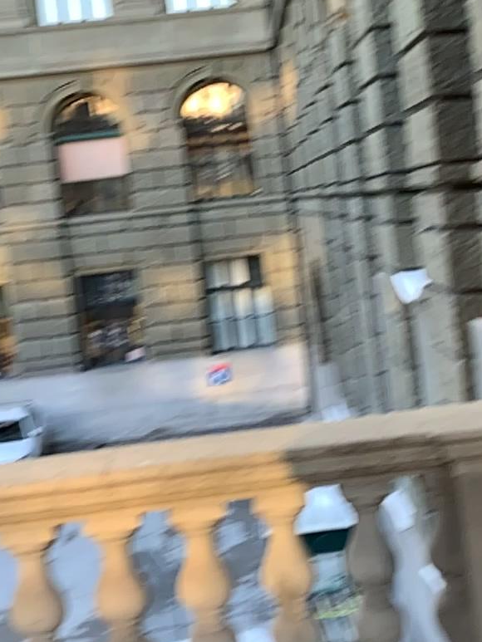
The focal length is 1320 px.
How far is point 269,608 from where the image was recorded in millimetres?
3579

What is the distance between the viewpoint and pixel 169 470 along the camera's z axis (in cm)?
349

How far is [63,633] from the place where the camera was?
11.8 feet

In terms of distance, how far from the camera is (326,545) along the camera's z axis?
3580 millimetres

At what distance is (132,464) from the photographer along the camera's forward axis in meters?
3.54

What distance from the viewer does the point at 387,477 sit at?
138 inches
